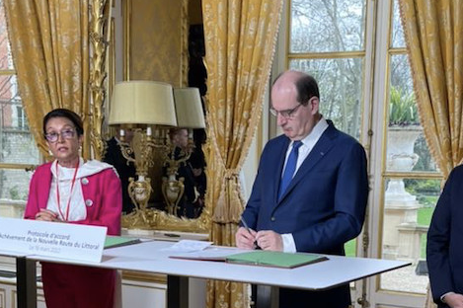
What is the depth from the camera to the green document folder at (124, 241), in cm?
274.2
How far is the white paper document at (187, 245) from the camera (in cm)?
253.4
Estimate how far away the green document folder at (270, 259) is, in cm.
227.3
